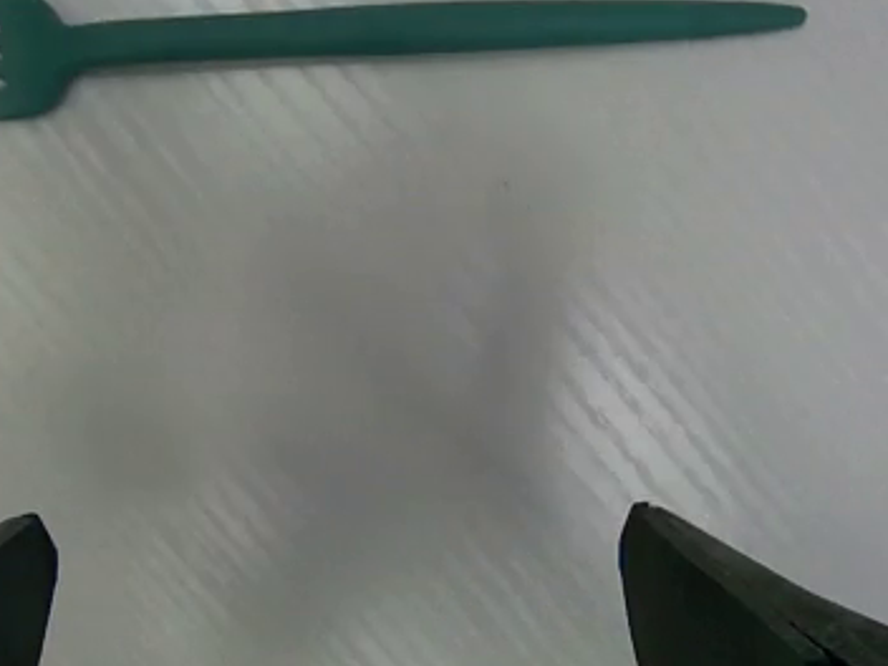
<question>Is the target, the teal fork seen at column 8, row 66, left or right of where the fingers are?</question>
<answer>left</answer>
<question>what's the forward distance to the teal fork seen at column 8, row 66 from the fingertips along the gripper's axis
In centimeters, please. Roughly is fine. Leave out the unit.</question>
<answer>8</answer>
